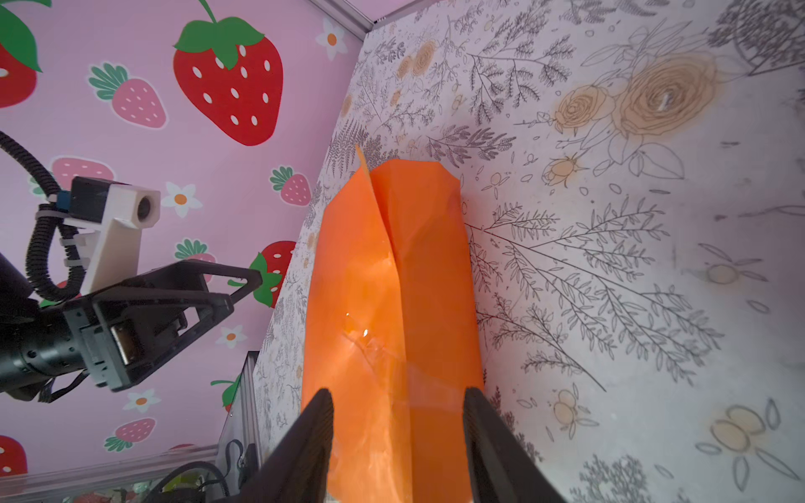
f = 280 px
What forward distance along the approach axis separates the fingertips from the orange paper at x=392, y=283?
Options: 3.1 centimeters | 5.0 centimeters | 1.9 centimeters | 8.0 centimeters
8.0 centimeters
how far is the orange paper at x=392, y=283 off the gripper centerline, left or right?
0.4 centimeters left
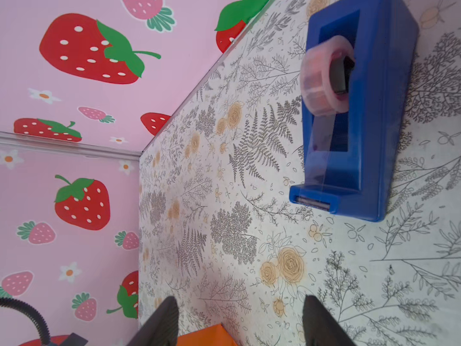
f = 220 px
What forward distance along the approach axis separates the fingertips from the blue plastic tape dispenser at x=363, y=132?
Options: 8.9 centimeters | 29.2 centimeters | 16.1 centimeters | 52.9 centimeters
8.9 centimeters
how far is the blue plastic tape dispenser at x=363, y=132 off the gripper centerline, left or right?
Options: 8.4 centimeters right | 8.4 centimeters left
8.4 centimeters right
